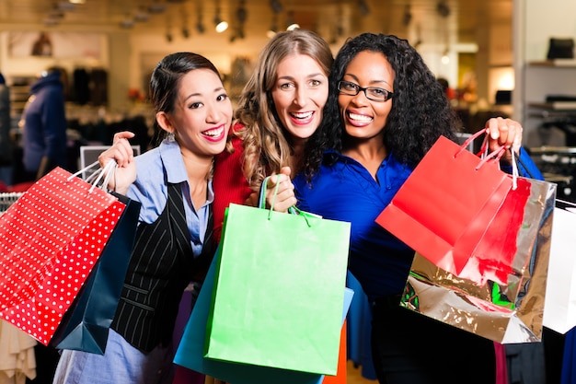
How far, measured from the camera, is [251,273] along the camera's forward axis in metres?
1.59

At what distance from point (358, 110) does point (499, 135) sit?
1.34ft

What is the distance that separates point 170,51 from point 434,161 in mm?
13839

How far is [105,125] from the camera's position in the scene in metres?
9.72

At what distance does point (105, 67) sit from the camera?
45.3 feet

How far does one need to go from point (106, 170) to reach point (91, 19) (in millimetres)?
11784

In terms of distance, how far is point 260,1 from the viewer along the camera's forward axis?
10328mm

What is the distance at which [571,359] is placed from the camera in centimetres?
239

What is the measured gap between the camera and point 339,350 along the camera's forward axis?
1.87 metres

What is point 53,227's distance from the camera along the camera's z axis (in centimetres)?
169

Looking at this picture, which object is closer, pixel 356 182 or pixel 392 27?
pixel 356 182

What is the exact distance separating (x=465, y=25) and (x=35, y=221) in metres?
12.8

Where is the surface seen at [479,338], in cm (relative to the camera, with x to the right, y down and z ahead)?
(53, 41, 195)

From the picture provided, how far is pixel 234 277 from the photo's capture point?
1591 mm

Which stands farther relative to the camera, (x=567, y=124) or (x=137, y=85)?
(x=137, y=85)

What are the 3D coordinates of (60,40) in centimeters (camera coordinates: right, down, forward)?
(-440, -291, 1357)

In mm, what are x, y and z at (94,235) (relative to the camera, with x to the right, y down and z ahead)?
(-461, 103, 1673)

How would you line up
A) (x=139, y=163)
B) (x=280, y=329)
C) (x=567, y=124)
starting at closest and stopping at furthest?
(x=280, y=329) → (x=139, y=163) → (x=567, y=124)

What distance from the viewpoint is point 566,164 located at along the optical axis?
4.22 metres

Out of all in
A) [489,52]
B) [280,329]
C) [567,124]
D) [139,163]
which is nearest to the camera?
[280,329]

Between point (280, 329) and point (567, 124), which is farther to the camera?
point (567, 124)

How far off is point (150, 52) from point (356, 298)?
1200 cm

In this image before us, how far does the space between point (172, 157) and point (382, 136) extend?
0.63 m
